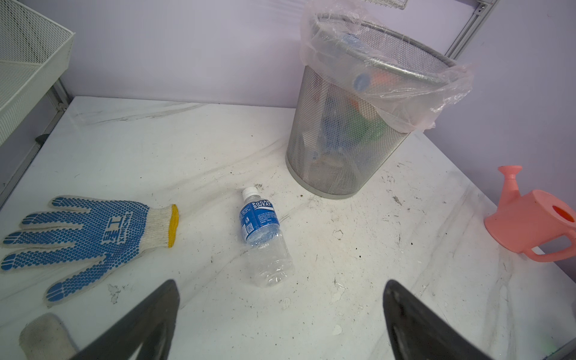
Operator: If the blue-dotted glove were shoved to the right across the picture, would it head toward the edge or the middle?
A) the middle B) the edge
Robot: A
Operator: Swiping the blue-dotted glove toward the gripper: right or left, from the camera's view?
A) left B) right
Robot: B
